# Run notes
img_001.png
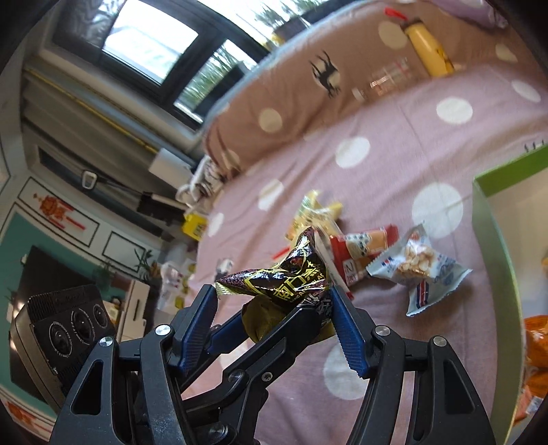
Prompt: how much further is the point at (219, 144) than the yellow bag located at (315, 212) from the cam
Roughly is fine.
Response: 13 in

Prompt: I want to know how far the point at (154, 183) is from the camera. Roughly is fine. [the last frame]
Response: 51 in

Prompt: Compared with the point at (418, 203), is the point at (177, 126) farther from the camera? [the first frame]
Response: Yes

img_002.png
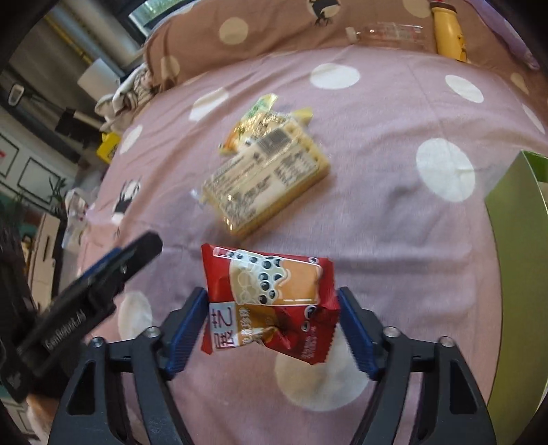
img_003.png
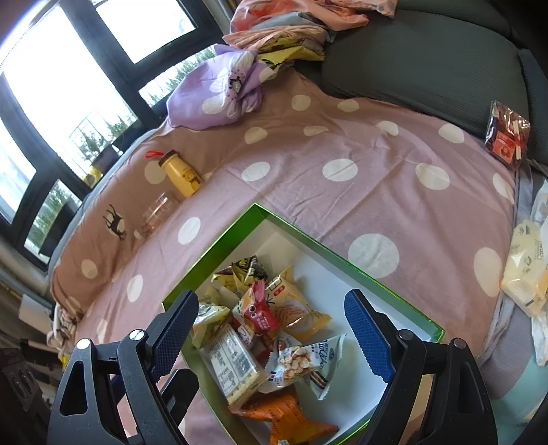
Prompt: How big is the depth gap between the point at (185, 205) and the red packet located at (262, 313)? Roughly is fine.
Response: 12 in

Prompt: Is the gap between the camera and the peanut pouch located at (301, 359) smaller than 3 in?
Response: No

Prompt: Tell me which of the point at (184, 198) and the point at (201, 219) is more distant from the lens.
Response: The point at (184, 198)

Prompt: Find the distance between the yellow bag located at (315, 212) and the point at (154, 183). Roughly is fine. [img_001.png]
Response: 54 in

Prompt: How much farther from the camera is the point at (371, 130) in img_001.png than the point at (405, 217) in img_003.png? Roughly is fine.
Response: 2 in

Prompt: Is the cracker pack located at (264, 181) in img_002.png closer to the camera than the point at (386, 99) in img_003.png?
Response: Yes

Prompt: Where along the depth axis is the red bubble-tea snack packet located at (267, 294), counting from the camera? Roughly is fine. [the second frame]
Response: 4 in

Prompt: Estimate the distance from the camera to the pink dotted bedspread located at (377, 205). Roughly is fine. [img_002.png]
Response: 6 in

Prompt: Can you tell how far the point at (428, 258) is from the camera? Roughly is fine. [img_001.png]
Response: 5 in

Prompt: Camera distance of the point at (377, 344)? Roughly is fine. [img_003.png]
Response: 3 in

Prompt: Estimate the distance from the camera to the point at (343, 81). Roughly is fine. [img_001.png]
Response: 14 in

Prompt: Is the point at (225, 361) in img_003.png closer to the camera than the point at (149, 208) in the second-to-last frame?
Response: Yes

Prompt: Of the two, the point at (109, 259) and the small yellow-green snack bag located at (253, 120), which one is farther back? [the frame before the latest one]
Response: The small yellow-green snack bag located at (253, 120)

